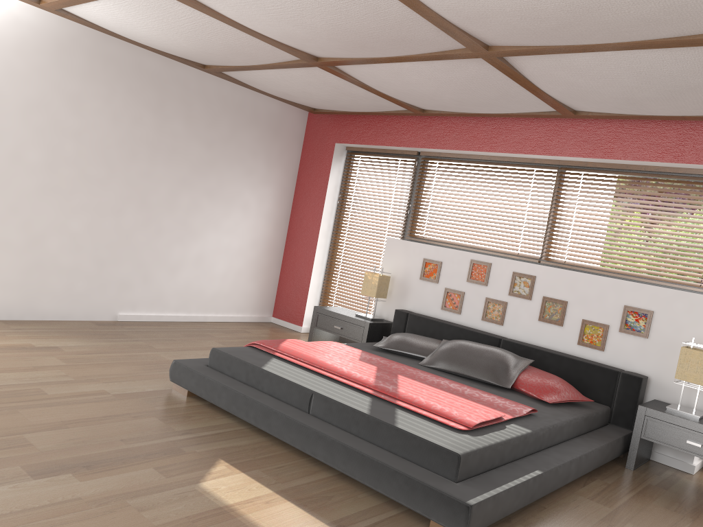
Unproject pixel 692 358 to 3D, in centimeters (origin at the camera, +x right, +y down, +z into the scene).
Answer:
(218, 61, 389)

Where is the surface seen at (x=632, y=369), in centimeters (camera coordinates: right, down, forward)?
(203, 77, 439)

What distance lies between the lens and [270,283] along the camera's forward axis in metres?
6.90

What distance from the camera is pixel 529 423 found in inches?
135

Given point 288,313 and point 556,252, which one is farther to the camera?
point 288,313

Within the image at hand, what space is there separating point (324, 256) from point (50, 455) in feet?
14.3

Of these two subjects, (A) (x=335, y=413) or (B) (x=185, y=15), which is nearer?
(A) (x=335, y=413)

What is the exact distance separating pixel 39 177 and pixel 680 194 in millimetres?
4978

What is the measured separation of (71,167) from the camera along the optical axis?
503cm

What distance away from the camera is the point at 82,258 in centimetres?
523

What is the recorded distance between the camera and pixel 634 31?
285 cm

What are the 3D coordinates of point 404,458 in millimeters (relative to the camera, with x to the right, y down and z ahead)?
(247, 917, 2867)

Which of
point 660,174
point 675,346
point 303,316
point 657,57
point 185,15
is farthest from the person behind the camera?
point 303,316

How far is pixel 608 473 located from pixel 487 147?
113 inches

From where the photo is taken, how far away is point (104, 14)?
4.19 m

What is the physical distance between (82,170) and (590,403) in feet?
14.4

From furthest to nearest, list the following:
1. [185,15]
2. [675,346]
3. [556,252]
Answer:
[556,252] > [675,346] > [185,15]

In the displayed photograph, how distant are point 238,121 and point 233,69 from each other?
106 centimetres

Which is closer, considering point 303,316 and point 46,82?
point 46,82

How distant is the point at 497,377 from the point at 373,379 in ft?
3.55

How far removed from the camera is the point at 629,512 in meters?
3.20

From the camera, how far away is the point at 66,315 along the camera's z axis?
5209mm

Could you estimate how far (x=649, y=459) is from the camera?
4.23 meters
